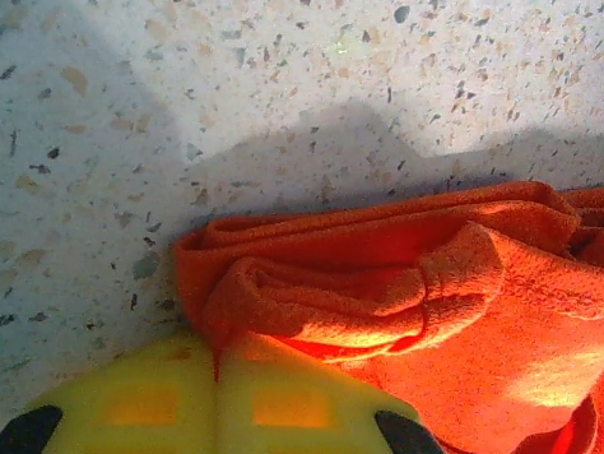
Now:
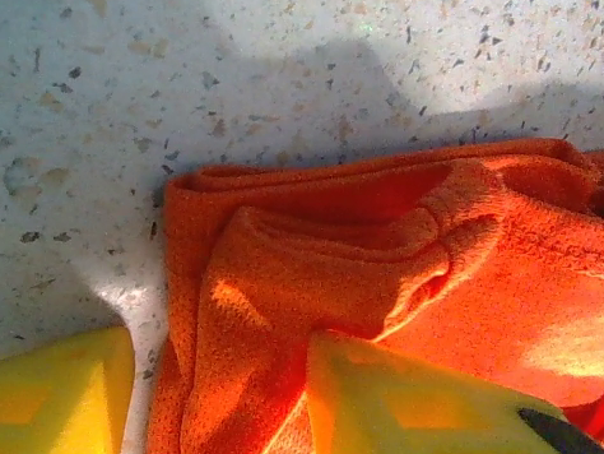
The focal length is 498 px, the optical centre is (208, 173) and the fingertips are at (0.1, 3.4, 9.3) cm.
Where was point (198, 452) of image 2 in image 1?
out of view
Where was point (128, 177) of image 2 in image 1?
[108, 253]
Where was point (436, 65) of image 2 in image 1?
[414, 122]
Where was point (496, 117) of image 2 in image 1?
[468, 166]
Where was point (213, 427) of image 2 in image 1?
out of view
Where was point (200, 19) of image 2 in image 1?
[184, 92]
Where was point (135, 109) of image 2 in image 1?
[116, 185]
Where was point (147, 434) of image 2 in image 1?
out of view
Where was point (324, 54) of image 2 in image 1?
[308, 118]
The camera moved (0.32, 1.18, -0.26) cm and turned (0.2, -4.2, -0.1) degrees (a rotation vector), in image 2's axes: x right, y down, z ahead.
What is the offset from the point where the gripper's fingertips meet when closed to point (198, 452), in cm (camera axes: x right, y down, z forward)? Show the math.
In image 1: out of view, so can't triangulate
Depth ≈ 9.2 cm
Right of the camera = (x − centre x) × depth / focal length = (198 − 208) × 9.2 / 498 = -0.2 cm
Down from the camera = (y − centre y) × depth / focal length = (452 − 173) × 9.2 / 498 = 5.2 cm
From the fingertips = (right, down, depth) − fingertips = (-0.2, 5.2, 9.2) − (0.1, 3.4, 9.3) = (-0.3, 1.8, -0.1) cm
If I closed now, would that point be between the fingertips? maybe
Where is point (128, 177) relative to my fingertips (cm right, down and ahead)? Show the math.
In image 1: (108, 253)
Lens distortion: small
Without the rotation = (108, 253) rotated by (-0.2, 4.2, 0.1) degrees = (145, 254)
Shift in y = 254 − 177 = 77 px
Pixels from centre = 254 − 173 = 81 px
Depth = (focal length × move down − pixels from centre × move ahead) / shift = (498 × 1.18 − 81 × (-0.26)) / 77 = (587.64 − (-21.06)) / 77 = 608.7 / 77 = 7.9 cm
Right of the camera = (x − centre x) × depth / focal length = (128 − 208) × 7.9 / 498 = -1.3 cm
Down from the camera = (y − centre y) × depth / focal length = (177 − 173) × 7.9 / 498 = 0.1 cm
From the fingertips = (right, down, depth) − fingertips = (-1.3, 0.1, 7.9) − (0.1, 3.4, 9.3) = (-1.4, -3.3, -1.4) cm
If I closed now, would that point be between the fingertips? no
